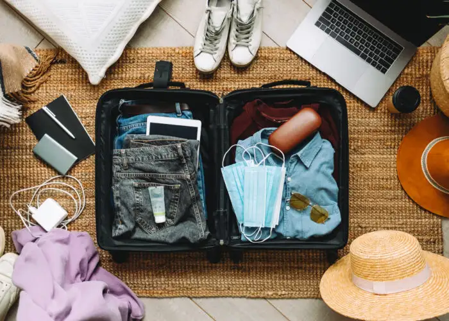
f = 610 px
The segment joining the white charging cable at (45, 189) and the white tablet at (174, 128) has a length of 48 centimeters.
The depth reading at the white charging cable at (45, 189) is 190 centimeters.
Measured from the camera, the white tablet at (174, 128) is 175 centimeters away.
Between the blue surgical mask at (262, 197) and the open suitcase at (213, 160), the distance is 19 centimeters.
